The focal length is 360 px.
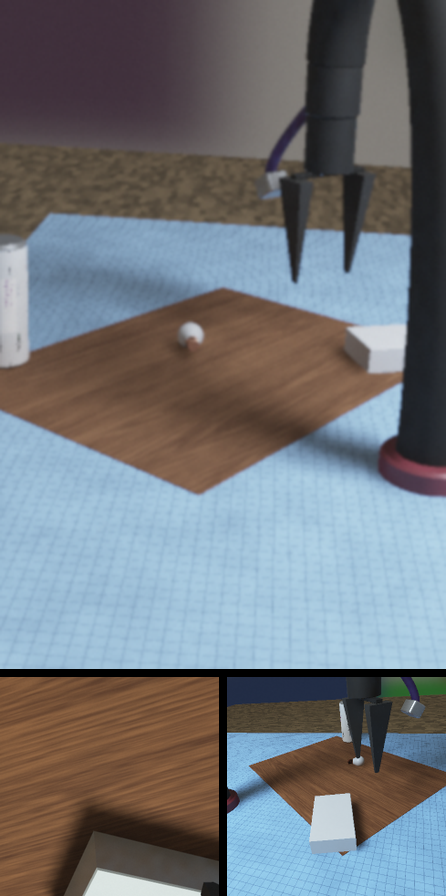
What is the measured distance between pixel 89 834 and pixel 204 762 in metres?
0.072

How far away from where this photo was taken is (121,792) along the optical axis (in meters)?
0.188

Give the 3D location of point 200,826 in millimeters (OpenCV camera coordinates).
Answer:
(51, 22, 206)

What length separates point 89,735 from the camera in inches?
6.60

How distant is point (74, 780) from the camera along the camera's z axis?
18.1cm

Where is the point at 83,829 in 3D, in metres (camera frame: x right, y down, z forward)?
(-0.014, 0.024, 0.199)

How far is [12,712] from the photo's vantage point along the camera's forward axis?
158 mm

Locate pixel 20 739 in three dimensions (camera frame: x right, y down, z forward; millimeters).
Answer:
(-42, -22, 165)

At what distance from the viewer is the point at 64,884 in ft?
0.731

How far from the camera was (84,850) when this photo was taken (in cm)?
20.8

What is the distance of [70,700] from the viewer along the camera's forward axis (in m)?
0.157

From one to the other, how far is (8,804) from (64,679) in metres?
0.073

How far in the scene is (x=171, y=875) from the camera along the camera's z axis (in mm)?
193

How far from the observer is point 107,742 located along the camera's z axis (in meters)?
0.171
